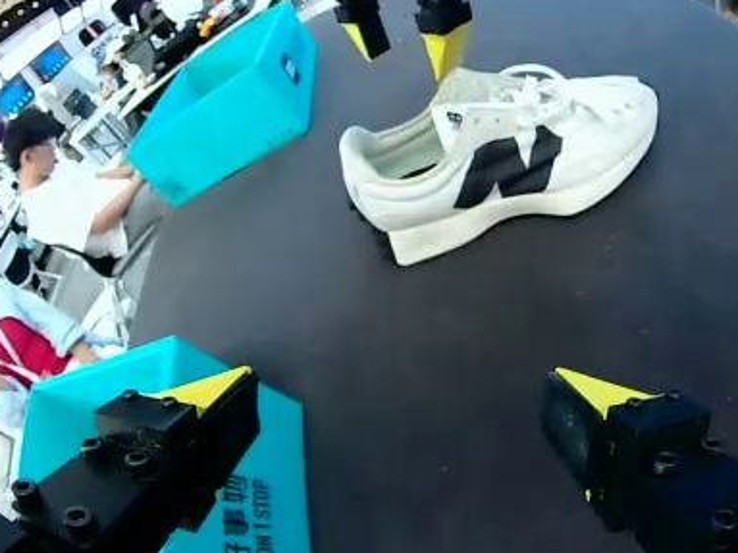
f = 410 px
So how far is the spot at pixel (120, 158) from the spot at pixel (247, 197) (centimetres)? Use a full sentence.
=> In the real scene, the spot at pixel (120, 158) and the spot at pixel (247, 197) are separated by 298.9 centimetres, point to point.
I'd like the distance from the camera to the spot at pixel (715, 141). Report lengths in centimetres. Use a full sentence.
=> In this image, the depth of the spot at pixel (715, 141) is roughly 26.0 centimetres.
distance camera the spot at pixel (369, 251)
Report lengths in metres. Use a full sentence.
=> The camera is separated from the spot at pixel (369, 251) by 0.400 metres.
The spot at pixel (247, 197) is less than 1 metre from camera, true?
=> yes
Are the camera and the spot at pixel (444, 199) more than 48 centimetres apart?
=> no
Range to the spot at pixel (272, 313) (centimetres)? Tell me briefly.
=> The spot at pixel (272, 313) sits 42.1 centimetres from the camera.
